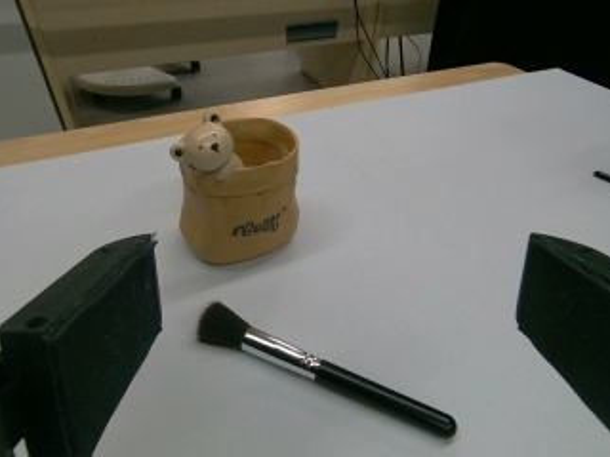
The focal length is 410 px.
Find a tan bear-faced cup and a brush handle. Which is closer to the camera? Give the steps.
Tan bear-faced cup: at (241, 204), depth: about 25.5 cm
Brush handle: at (336, 377), depth: about 21.7 cm
Compare the depths: 21.7 < 25.5
Answer: brush handle
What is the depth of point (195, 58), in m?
1.437
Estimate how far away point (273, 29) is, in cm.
149.2
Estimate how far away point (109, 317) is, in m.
0.073
